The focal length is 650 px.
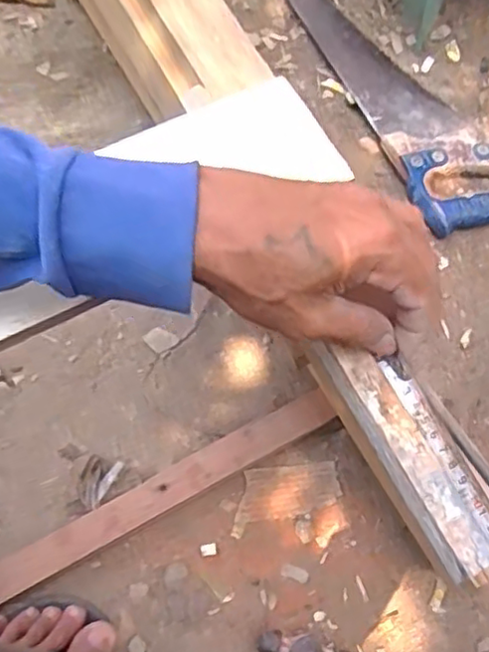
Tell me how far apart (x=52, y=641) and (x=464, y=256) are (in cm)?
57.0

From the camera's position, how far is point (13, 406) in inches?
27.72

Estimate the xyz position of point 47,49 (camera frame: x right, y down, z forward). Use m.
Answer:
(-0.223, -0.316, 0.851)

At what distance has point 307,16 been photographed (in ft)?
2.766

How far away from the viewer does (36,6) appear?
0.885m

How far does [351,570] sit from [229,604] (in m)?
0.123

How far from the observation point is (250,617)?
1.954 ft

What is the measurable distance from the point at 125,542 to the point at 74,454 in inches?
4.12

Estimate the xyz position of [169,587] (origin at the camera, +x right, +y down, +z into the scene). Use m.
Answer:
(-0.069, 0.254, 0.611)

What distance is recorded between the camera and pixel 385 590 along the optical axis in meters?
0.598

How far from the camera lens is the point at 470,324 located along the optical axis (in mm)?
689

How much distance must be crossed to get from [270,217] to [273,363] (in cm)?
40.5

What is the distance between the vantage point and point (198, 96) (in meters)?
0.451

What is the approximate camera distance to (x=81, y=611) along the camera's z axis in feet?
1.974

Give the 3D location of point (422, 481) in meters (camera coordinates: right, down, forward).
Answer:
(0.100, 0.087, 0.341)

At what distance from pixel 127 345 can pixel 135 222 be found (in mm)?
436

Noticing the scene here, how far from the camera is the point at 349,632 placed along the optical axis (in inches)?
22.99
